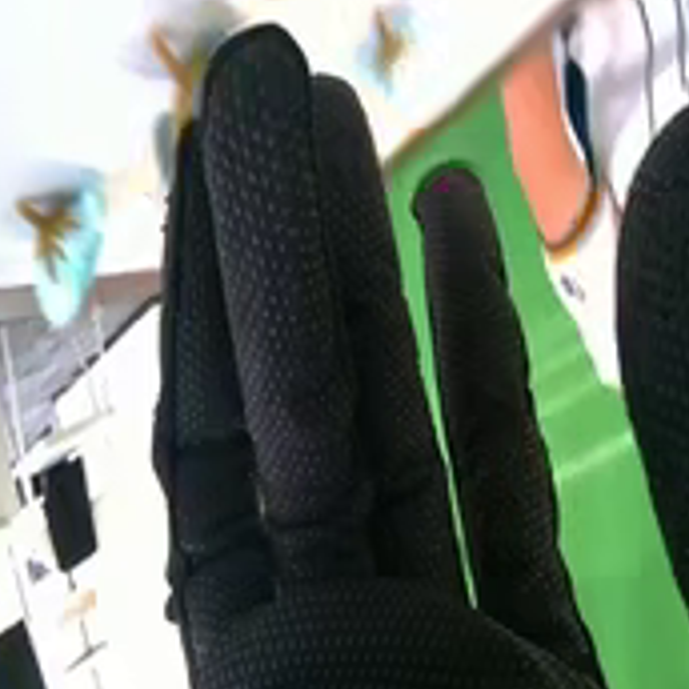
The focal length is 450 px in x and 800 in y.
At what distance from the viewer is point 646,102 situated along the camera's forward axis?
621 mm

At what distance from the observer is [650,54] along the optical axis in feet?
2.00

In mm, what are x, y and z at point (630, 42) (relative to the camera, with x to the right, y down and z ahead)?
(410, -244, 617)

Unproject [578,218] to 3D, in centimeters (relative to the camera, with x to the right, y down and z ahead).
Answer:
(34.5, -10.5, 63.9)

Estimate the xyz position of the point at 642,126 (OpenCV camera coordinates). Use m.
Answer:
(0.437, -0.181, 0.628)

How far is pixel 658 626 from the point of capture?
3.374 ft

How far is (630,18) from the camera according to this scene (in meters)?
0.61

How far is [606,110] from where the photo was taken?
2.120ft

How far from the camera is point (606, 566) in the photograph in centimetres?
107.8

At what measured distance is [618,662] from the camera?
1081mm

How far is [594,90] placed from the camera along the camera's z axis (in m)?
0.65

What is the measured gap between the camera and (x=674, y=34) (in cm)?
59.4
